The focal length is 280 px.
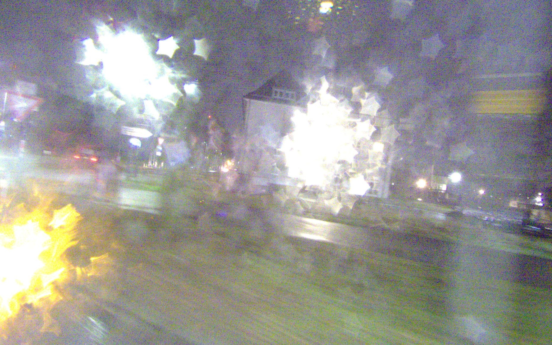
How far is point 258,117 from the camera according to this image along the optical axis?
42.1 m

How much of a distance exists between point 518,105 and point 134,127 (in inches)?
733

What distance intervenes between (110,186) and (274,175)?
3507 cm

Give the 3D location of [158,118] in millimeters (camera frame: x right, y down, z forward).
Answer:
(-6309, -3161, 15118)

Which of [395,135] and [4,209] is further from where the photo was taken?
[395,135]

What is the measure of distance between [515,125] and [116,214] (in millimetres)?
7880

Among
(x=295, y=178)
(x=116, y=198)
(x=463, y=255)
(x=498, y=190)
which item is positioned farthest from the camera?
(x=295, y=178)

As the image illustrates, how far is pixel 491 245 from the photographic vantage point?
8.35ft

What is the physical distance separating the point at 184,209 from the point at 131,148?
34.1 feet

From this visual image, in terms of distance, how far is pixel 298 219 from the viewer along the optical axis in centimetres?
1013

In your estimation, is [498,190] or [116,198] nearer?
[498,190]

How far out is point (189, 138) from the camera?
19.6ft

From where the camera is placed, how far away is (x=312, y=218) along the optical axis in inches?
424

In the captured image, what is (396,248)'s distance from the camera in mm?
7110

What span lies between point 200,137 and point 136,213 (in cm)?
1201

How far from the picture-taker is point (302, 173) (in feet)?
141

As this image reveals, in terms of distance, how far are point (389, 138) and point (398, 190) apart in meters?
8.01

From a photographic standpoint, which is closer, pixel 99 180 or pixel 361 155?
pixel 99 180

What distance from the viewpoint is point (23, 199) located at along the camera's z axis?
24.3ft

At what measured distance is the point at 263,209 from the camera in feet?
38.1

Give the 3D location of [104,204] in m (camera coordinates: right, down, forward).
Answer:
(-5.07, 0.69, 8.31)

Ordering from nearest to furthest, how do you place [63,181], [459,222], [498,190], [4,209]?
[498,190]
[4,209]
[63,181]
[459,222]

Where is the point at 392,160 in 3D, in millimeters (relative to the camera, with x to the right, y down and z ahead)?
(18029, -3025, 44401)
